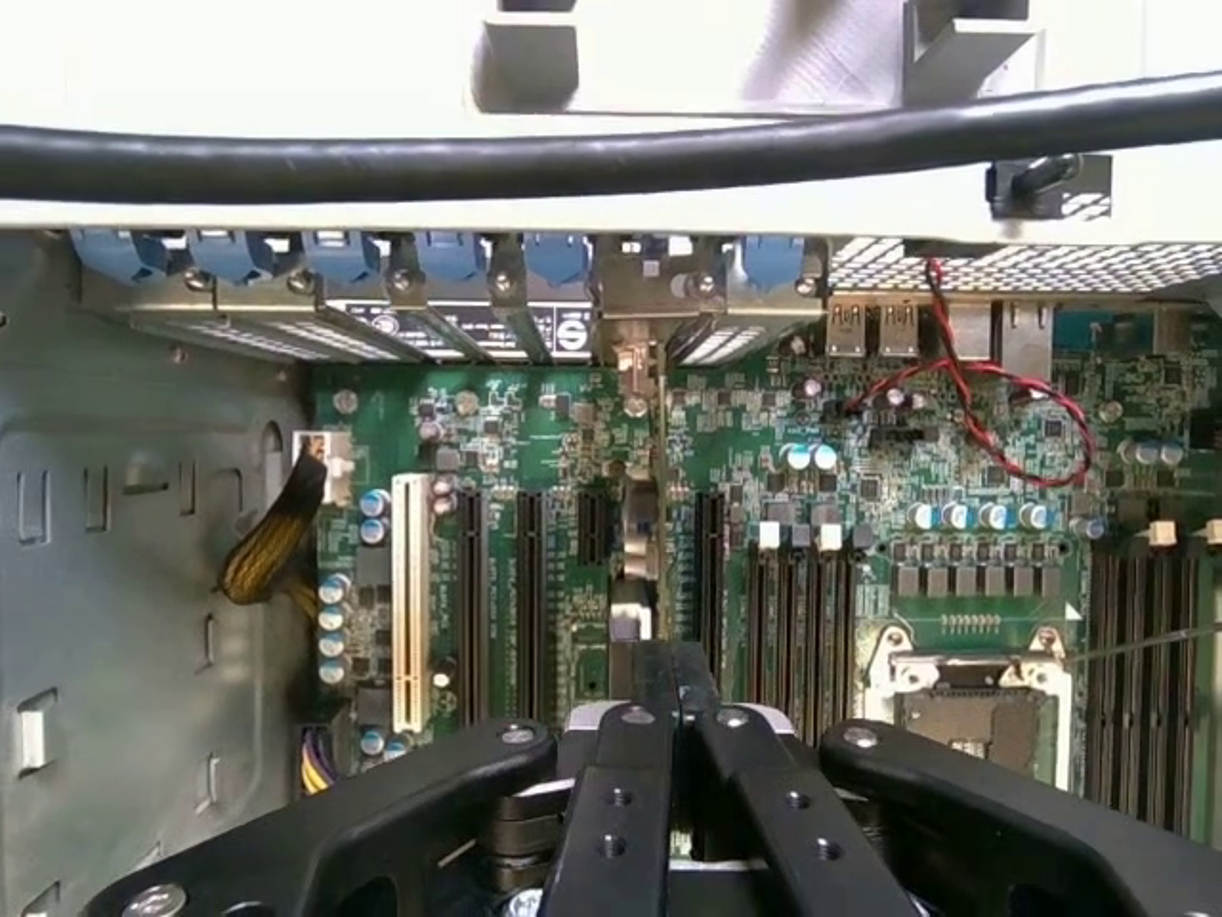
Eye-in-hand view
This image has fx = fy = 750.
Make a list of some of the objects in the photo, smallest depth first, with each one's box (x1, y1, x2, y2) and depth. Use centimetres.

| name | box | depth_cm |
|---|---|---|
| blue plastic clip | [71, 229, 170, 285] | 13.6 |
| blue plastic clip | [187, 229, 275, 287] | 13.7 |
| blue plastic clip | [302, 231, 382, 285] | 13.7 |
| blue plastic clip | [416, 231, 487, 283] | 13.7 |
| blue plastic clip | [525, 233, 590, 287] | 14.0 |
| blue plastic clip | [743, 235, 804, 292] | 14.1 |
| beige expansion slot | [391, 474, 432, 732] | 24.9 |
| blue capacitor | [359, 489, 391, 518] | 25.6 |
| blue capacitor | [359, 730, 386, 757] | 25.6 |
| blue capacitor | [359, 518, 388, 546] | 25.6 |
| black memory slot | [516, 491, 550, 720] | 25.7 |
| black memory slot | [693, 493, 726, 684] | 25.7 |
| black memory slot | [454, 491, 491, 726] | 25.8 |
| black memory slot | [775, 550, 800, 720] | 25.9 |
| green computer motherboard | [313, 313, 1222, 837] | 26.2 |
| black memory slot | [745, 544, 771, 703] | 26.2 |
| black memory slot | [798, 550, 829, 745] | 26.3 |

